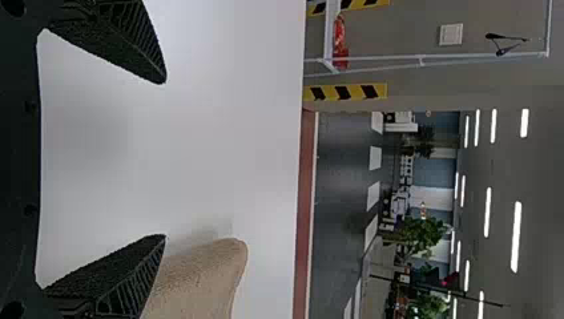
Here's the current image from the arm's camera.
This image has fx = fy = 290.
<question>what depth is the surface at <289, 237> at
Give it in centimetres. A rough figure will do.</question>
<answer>Its depth is about 57 centimetres.</answer>
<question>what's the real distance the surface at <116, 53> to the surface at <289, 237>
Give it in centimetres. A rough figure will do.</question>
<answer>It comes to 48 centimetres.</answer>
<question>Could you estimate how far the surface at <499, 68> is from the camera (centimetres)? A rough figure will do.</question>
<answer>It's about 166 centimetres away.</answer>
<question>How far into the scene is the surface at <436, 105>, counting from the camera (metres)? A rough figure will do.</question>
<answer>Its depth is about 2.24 metres.</answer>
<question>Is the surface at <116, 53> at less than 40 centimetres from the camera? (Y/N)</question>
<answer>Y</answer>
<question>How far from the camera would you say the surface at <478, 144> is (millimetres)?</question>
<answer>The surface at <478, 144> sits about 8944 millimetres away.</answer>
